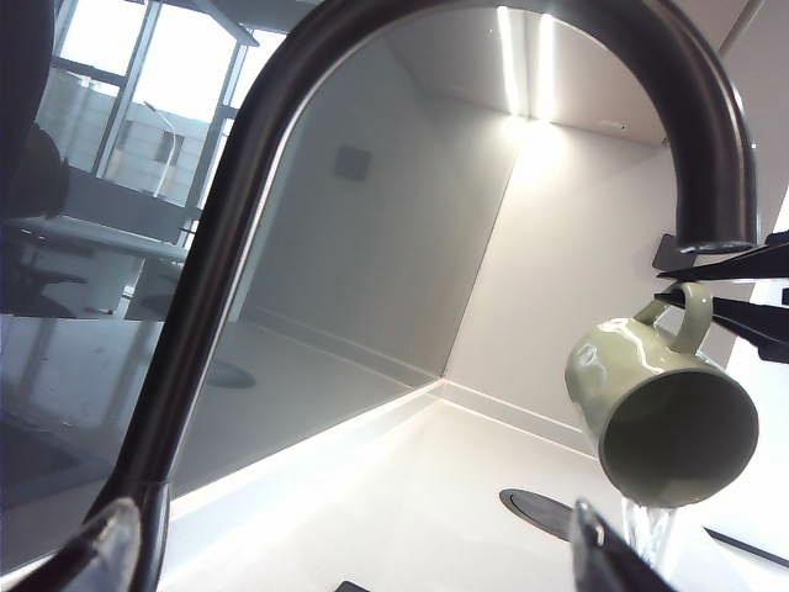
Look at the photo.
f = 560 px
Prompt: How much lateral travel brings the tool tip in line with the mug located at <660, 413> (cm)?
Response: right by 17.6

